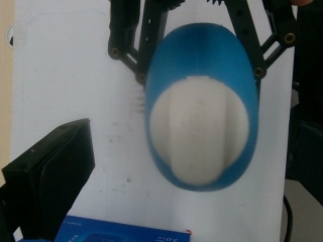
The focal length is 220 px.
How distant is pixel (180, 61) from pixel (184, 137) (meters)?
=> Estimated: 0.032m.
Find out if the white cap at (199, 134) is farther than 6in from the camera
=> No.
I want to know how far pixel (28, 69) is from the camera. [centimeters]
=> That's 42.3cm.
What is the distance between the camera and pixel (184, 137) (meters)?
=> That's 0.082m.
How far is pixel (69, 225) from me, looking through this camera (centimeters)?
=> 37.9cm, roughly.
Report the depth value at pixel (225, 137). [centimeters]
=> About 8.0cm.
